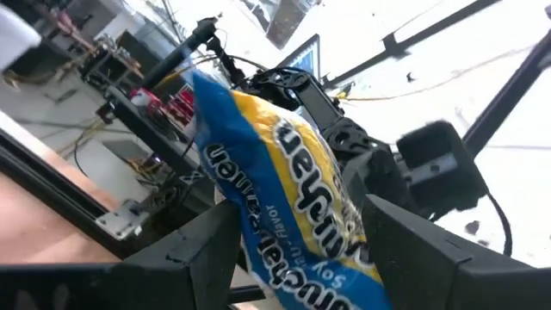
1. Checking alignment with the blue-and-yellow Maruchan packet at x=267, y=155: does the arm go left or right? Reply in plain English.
In the photo, the blue-and-yellow Maruchan packet at x=267, y=155 is found to the left of the gripper.
